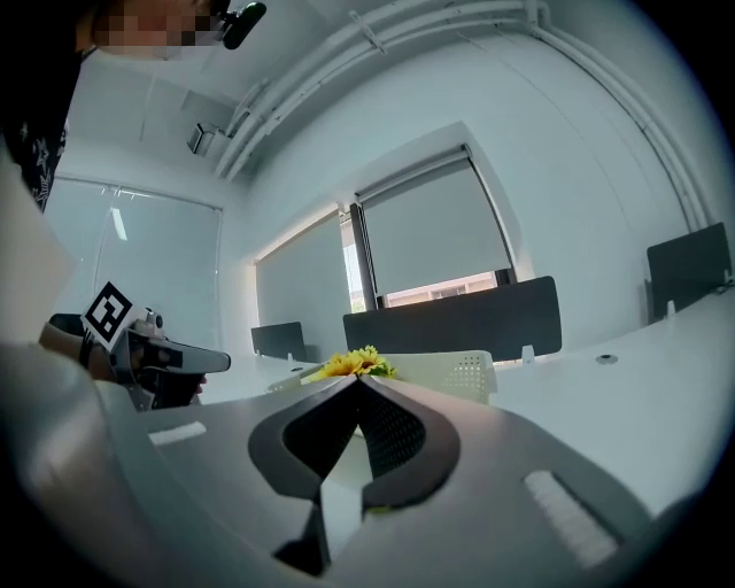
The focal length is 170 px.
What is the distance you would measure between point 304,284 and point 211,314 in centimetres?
106.5

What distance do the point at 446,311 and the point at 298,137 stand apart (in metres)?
1.910

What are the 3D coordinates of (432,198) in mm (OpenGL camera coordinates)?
(350, 488, -818)

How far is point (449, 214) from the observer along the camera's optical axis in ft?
2.539

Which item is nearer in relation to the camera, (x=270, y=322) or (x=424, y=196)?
(x=424, y=196)

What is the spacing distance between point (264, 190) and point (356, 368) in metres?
1.945

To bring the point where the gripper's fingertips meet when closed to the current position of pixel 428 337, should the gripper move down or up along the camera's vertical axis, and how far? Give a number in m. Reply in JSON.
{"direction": "down", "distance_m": 0.106}

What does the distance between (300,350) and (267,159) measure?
7.034 feet

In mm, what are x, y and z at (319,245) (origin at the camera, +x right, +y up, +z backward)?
(-319, 314, -1153)

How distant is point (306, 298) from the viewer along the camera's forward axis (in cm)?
121.0

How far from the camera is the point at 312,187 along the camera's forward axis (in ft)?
3.402

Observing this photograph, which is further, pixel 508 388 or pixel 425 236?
pixel 425 236

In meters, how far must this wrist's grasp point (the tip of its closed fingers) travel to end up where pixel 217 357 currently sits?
0.189

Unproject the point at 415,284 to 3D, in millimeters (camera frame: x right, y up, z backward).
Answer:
(251, 32, -864)

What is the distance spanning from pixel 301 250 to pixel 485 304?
121.8 cm

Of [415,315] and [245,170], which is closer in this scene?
[415,315]

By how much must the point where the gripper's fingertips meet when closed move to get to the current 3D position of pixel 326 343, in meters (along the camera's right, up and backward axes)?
(-0.251, -0.298, -0.989)

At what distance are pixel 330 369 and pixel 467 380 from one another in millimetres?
267

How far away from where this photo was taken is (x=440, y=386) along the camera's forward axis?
31.0 cm

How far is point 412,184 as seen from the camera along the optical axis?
873 millimetres

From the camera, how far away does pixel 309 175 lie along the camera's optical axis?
1.074 m

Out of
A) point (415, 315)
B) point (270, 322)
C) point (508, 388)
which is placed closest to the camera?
point (508, 388)

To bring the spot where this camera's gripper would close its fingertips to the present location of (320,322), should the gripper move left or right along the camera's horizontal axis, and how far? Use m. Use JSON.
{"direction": "left", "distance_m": 0.293}

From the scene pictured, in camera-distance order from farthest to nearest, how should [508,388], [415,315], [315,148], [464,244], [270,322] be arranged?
[270,322] → [315,148] → [464,244] → [415,315] → [508,388]

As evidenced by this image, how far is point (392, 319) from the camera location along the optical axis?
633 millimetres

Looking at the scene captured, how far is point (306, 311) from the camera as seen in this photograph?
1210 millimetres

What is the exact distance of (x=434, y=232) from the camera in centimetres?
81.4
